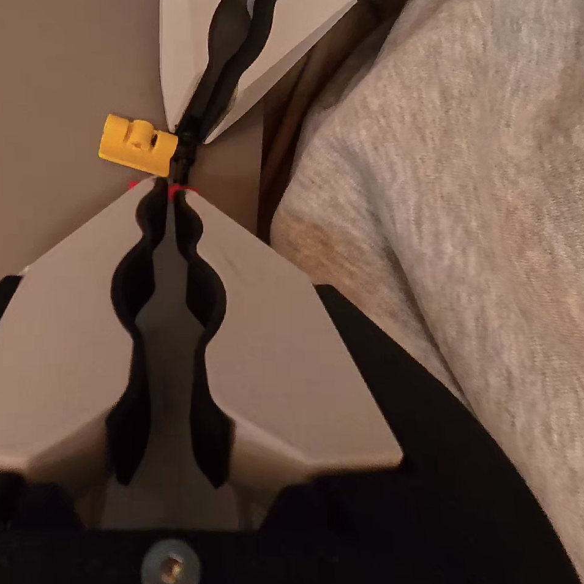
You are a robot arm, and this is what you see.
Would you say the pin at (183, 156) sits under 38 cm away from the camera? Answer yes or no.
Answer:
yes
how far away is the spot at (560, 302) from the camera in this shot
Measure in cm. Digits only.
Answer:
15.3
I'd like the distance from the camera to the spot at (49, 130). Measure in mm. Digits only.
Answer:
140
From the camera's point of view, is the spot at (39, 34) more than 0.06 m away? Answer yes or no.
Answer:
yes
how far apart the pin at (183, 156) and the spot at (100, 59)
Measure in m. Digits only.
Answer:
0.046
